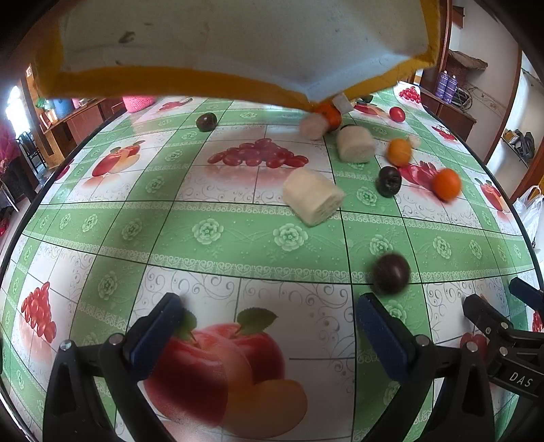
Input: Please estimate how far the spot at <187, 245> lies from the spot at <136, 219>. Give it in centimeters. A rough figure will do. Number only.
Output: 6
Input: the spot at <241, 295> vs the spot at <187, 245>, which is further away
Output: spot at <187, 245>
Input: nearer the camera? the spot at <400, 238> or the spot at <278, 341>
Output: spot at <278, 341>
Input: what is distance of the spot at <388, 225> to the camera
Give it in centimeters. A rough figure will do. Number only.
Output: 15
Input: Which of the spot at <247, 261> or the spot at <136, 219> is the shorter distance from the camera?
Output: spot at <247, 261>
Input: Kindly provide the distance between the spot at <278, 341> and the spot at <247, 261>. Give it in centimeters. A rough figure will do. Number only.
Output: 5
